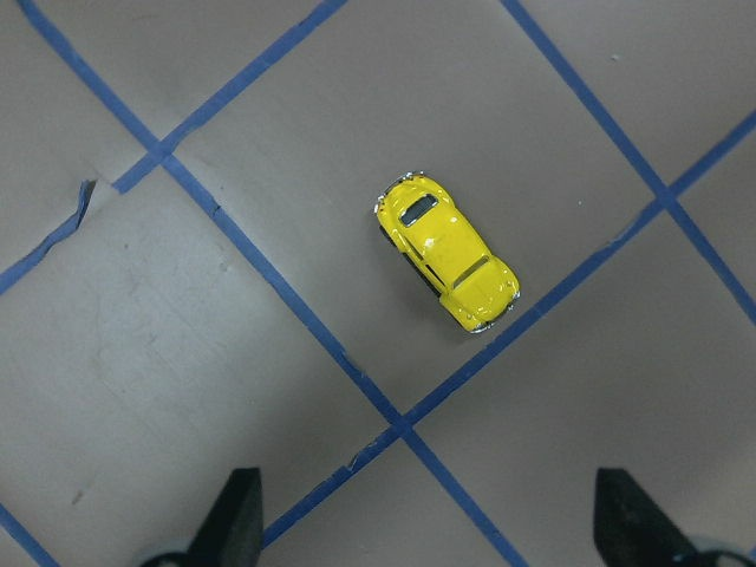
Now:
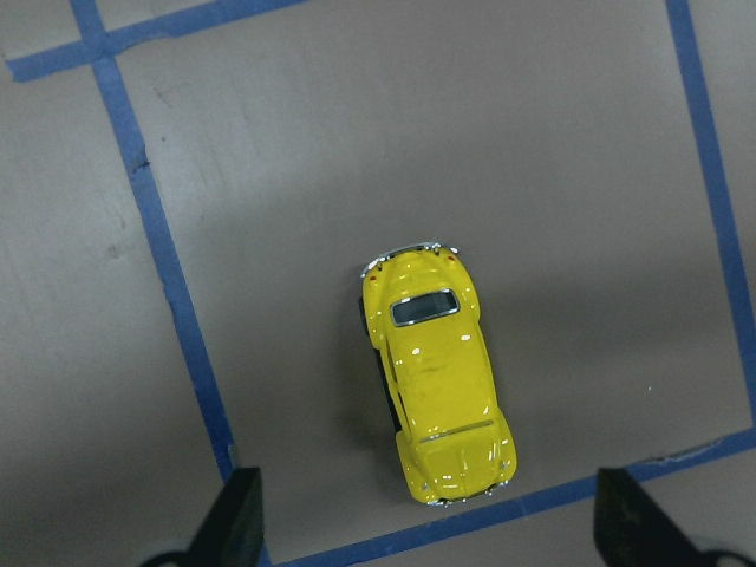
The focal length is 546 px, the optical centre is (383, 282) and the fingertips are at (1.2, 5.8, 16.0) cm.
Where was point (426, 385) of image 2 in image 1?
[439, 250]
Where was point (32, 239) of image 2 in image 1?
[172, 281]
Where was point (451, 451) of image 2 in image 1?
[474, 288]
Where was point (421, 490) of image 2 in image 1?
[469, 321]
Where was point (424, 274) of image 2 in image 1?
[409, 192]
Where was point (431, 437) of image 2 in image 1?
[457, 282]
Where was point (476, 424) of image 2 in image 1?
[478, 262]
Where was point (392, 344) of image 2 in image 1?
[409, 237]
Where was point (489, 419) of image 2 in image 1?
[485, 257]
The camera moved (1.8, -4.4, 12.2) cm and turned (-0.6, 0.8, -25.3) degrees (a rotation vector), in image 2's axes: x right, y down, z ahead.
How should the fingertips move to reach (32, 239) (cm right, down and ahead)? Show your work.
Match in image 1: (172, 281)
Lens distortion: small
With the camera's turn undone = (172, 281) rotated by (0.6, -0.8, 25.3) degrees = (185, 183)
Shift in x = 185 - 32 = 153 px
Pixels from centre = 185 - 383 = -198 px
Depth = (focal length * move right - pixels from centre * move ahead) / shift = (546 * 1.8 - (-198) * 12.2) / 153 = (982.8 - (-2415.6)) / 153 = 3398.4 / 153 = 22.2 cm
Right of the camera = (x - centre x) * depth / focal length = (32 - 383) * 22.2 / 546 = -14.3 cm
Down from the camera = (y - centre y) * depth / focal length = (239 - 282) * 22.2 / 546 = -1.7 cm
From the fingertips = (right, down, depth) - fingertips = (-14.3, -1.7, 22.2) - (1.2, 5.8, 16.0) = (-15.5, -7.5, 6.2) cm
Between the fingers? no
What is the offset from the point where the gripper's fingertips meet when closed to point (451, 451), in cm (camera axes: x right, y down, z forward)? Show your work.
Match in image 1: (474, 288)
Lens distortion: small
With the camera's turn undone = (474, 288) rotated by (0.6, -0.8, 25.3) degrees = (456, 319)
Shift in y = 319 - 451 = -132 px
Pixels from centre = 319 - 282 = 37 px
Depth = (focal length * move down - pixels from centre * move ahead) / shift = (546 * (-4.4) - 37 * 12.2) / (-132) = (-2402.4 - 451.4) / (-132) = -2853.8 / (-132) = 21.6 cm
Right of the camera = (x - centre x) * depth / focal length = (451 - 383) * 21.6 / 546 = 2.7 cm
Down from the camera = (y - centre y) * depth / focal length = (451 - 282) * 21.6 / 546 = 6.7 cm
From the fingertips = (right, down, depth) - fingertips = (2.7, 6.7, 21.6) - (1.2, 5.8, 16.0) = (1.5, 0.9, 5.6) cm
Between the fingers? no
